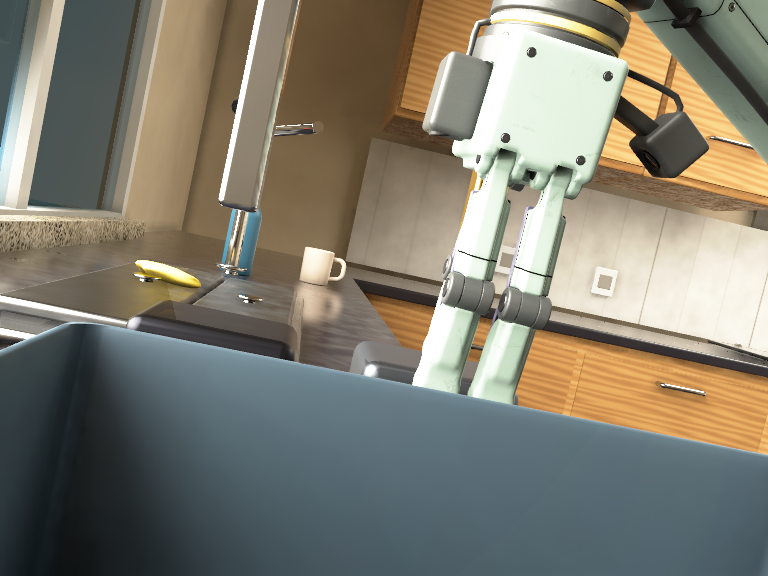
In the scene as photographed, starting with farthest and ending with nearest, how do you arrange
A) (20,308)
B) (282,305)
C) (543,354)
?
(543,354)
(282,305)
(20,308)

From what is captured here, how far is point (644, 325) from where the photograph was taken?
3244 millimetres

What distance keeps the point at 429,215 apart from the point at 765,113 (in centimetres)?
266.0

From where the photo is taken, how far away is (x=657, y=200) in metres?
3.195

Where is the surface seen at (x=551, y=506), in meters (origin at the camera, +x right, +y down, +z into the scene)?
(0.053, 0.070, 0.226)

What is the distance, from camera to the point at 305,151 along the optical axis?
9.895ft

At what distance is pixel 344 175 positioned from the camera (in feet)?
9.981

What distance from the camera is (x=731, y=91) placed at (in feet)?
1.270

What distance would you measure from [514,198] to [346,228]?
2.413 feet

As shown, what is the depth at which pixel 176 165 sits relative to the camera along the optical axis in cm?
261.1

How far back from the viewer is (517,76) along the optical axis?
0.965 feet

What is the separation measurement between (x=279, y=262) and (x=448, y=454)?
2118 millimetres

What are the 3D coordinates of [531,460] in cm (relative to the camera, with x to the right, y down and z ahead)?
(4.7, 5.5, 22.4)

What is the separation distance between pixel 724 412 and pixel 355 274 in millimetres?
1411

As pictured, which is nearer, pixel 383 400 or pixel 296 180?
pixel 383 400

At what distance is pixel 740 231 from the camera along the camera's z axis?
3.175 metres

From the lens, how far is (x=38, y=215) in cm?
136.8

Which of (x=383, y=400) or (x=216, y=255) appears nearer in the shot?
(x=383, y=400)

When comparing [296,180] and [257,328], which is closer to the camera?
[257,328]

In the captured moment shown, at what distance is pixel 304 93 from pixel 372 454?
9.603ft

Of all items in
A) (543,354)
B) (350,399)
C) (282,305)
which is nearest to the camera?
(350,399)

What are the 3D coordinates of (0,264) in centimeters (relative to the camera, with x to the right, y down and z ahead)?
(-53.7, -3.3, 99.4)

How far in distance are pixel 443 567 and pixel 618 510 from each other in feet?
0.195
